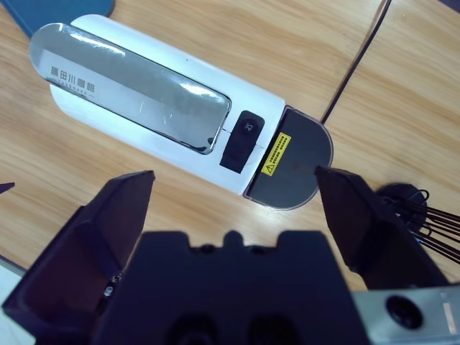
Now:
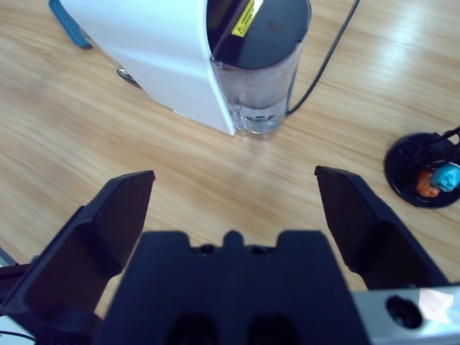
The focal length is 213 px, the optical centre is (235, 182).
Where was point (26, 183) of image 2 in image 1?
[40, 218]
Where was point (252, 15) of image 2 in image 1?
[280, 153]
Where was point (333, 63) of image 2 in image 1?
[337, 107]
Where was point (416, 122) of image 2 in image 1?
[397, 172]
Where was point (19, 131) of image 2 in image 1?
[10, 162]
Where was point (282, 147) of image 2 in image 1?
hidden
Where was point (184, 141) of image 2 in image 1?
[194, 181]
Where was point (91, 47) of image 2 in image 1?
hidden
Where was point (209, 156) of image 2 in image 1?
[219, 196]
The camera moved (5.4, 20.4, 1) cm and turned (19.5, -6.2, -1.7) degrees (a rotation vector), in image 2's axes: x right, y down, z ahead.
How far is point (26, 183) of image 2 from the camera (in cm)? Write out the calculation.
Same point in image 1: (40, 218)
Lens distortion: small
Without the rotation = (40, 218) rotated by (-19.5, 6.2, 1.7) degrees = (58, 287)
Parallax in y = 287 - 183 = 104 px
Pixels from centre = 287 - 182 = 105 px
Depth = (focal length · move down - pixels from centre · move ahead) / parallax = (213 · 20.4 - 105 · 1) / 104 = (4345.2 - 105) / 104 = 4240.2 / 104 = 40.8 cm
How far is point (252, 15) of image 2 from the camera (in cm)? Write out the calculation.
Same point in image 1: (280, 153)
Lens distortion: small
Without the rotation = (280, 153) rotated by (-19.5, 6.2, 1.7) degrees = (306, 228)
Parallax in y = 228 - 15 = 213 px
Pixels from centre = 228 - 182 = 46 px
Depth = (focal length · move down - pixels from centre · move ahead) / parallax = (213 · 20.4 - 46 · 1) / 213 = (4345.2 - 46) / 213 = 4299.2 / 213 = 20.2 cm
